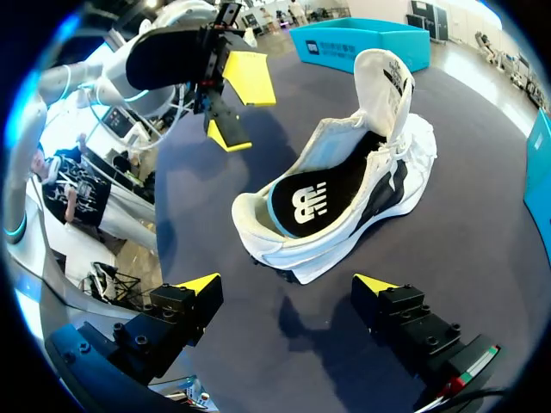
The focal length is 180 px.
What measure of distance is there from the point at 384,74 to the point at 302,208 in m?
0.140

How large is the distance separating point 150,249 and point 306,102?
167.0cm

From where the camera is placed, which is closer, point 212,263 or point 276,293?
point 276,293

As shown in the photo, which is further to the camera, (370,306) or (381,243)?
(381,243)

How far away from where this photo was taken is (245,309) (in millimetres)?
210

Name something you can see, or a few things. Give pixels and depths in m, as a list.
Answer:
- tongue [389,79]: 0.098 m

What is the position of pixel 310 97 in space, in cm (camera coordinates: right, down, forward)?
(5.3, -26.4, 35.8)

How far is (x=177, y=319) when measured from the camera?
52 mm

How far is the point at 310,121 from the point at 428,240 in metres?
0.286

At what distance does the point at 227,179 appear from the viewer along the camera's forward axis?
322 millimetres

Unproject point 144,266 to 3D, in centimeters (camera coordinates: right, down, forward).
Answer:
(-158.6, 60.7, 147.3)

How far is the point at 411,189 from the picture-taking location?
6.55 inches

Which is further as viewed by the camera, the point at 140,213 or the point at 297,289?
the point at 140,213

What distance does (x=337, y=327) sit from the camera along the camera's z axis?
16.7 cm

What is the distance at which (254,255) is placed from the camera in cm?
14.0

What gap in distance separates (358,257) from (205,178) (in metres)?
0.323

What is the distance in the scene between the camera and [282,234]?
5.58 inches

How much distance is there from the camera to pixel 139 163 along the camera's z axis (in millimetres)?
2864
